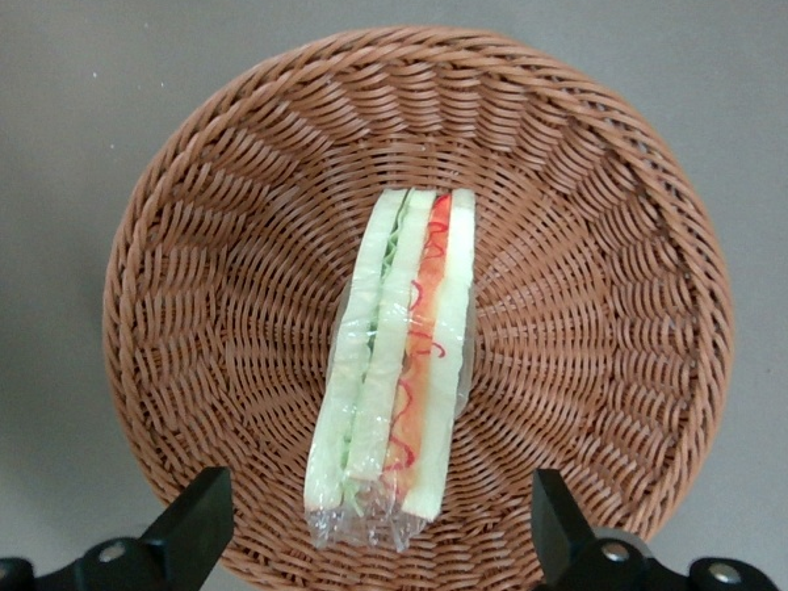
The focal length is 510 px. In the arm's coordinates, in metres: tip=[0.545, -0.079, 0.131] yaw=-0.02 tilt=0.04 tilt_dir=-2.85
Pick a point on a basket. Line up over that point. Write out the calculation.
Basket: pixel (197, 254)
Where the gripper would land: (389, 460)
Offset right in the picture ≈ -0.106 m
Offset up in the picture ≈ 0.065 m
Picture right, in the arm's axes = (cos(yaw), sin(yaw)) = (cos(-0.02), sin(-0.02)) = (1.000, -0.020)
Picture up, in the arm's axes = (-sin(yaw), cos(yaw)) = (0.020, 1.000)
Move = offset right × picture right + offset up × picture up = -0.106 × (1.000, -0.020) + 0.065 × (0.020, 1.000) = (-0.105, 0.067) m
Goal = tip + move = (0.545, -0.079) + (-0.105, 0.067) = (0.440, -0.012) m
Length of the move = √((-0.105)² + 0.067²) = 0.125 m
Lined up already (within 0.02 m)? 0.125 ≥ 0.02, so no
